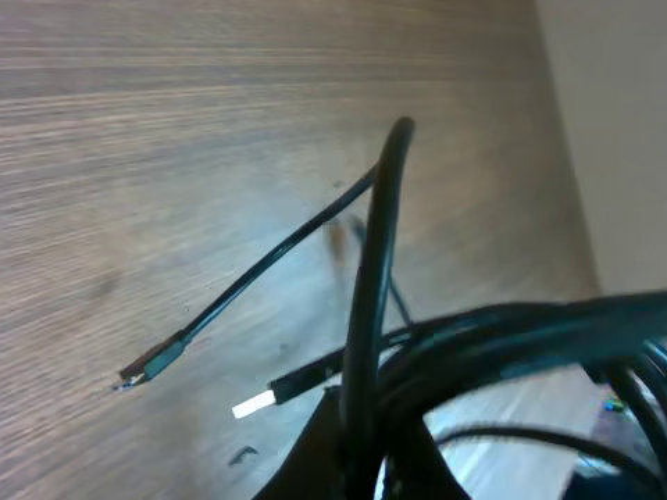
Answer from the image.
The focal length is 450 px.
Which of these is closer to the viewer: the spot at (216,143) or the spot at (562,375)? -> The spot at (216,143), I think.
Roughly how far is the spot at (216,143) from the spot at (524,418) in the actual scene? -> 453 millimeters or so.
Can you measure the spot at (524,471) to the spot at (63,320)? -> Somewhere around 489 millimeters.
Which sits closer to the camera, the spot at (621,186) or the spot at (524,418), in this frame? -> The spot at (524,418) is in front.
Calculate the distance from the spot at (291,365) to the spot at (562,375). -> Around 448 millimeters.
